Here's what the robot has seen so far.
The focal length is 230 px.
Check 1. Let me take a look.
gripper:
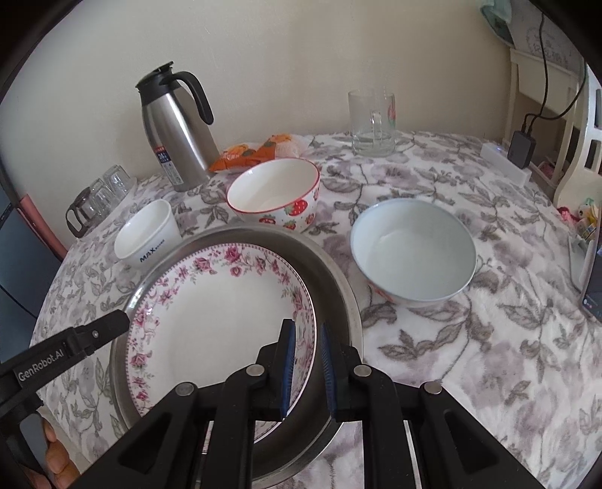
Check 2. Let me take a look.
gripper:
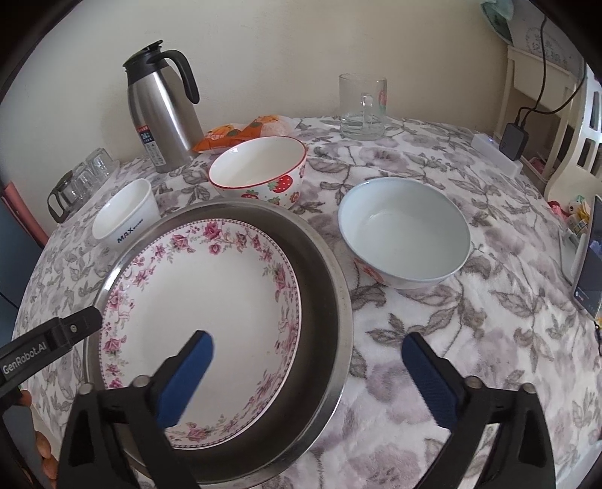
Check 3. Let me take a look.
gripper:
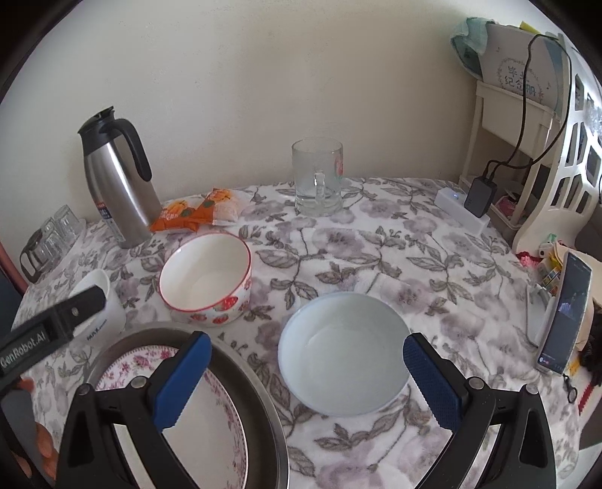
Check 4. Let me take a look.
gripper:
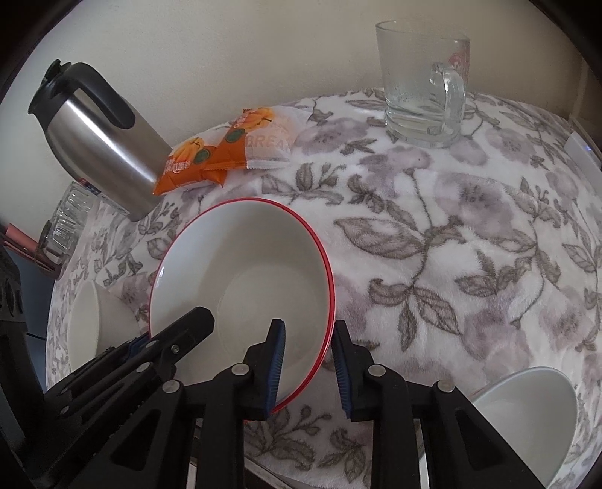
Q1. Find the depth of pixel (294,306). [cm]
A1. 15.2

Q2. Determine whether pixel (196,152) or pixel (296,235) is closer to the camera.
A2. pixel (296,235)

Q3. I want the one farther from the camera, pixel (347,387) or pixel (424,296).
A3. pixel (424,296)

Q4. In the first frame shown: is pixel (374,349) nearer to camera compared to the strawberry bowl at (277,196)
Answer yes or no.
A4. yes

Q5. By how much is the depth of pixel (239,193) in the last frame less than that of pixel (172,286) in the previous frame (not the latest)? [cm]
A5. 3.6

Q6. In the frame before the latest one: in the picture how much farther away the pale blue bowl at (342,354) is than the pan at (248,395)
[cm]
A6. 5.3

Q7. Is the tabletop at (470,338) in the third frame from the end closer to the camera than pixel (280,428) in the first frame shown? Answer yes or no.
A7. no

